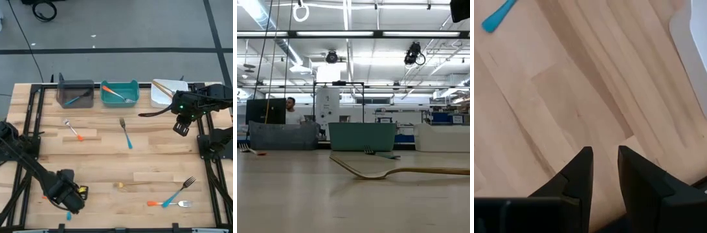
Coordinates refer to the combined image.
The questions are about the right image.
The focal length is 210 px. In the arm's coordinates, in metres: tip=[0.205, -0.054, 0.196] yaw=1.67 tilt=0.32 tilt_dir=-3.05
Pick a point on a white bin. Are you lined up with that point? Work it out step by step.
White bin: at (693, 77)
Spot straight below the gripper: (594, 124)
Gap right in the picture ≈ 0.143 m
Gap up in the picture ≈ 0.069 m
Picture right, in the arm's axes = (cos(yaw), sin(yaw)) = (cos(1.67), sin(1.67)) = (-0.099, 0.995)
Picture up, in the arm's axes = (-sin(yaw), cos(yaw)) = (-0.995, -0.099)
Move = gap right · picture right + gap up · picture up = 0.143 · (-0.099, 0.995) + 0.069 · (-0.995, -0.099) = (-0.083, 0.135) m
Goal = tip + move = (0.205, -0.054) + (-0.083, 0.135) = (0.122, 0.081) m
Length of the move = √((-0.083)² + 0.135²) = 0.158 m
Lined up (within 0.02 m)? 0.158 ≥ 0.02, so no
